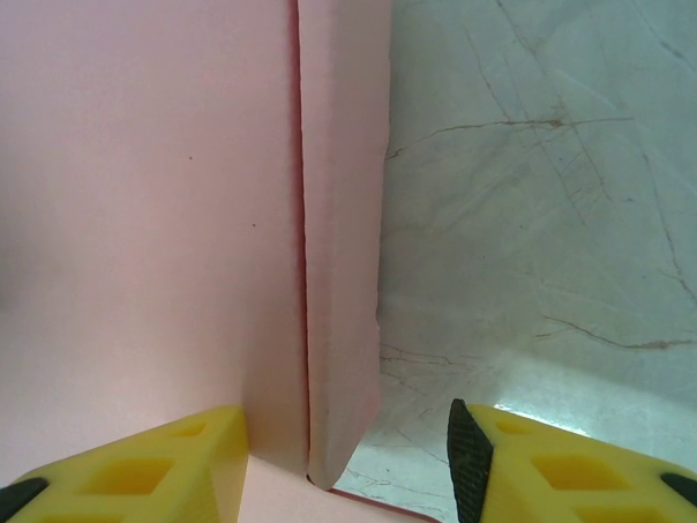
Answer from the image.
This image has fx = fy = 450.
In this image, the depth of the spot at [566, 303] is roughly 10.6 centimetres.
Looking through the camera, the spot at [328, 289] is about 8.2 centimetres away.
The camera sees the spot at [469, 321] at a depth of 11.5 centimetres.
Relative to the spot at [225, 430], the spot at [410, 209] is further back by 3.5 centimetres.
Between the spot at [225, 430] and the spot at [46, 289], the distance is 7.1 centimetres.
